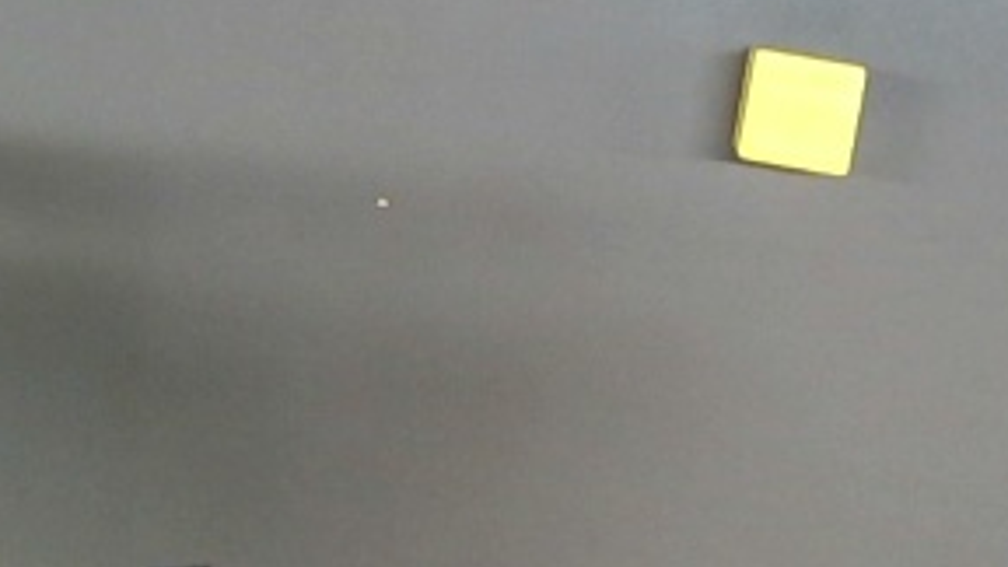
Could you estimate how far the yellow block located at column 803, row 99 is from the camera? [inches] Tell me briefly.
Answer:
The camera is separated from the yellow block located at column 803, row 99 by 23.3 inches.
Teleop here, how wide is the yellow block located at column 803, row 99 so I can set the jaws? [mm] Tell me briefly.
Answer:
The width of the yellow block located at column 803, row 99 is 50 millimeters.
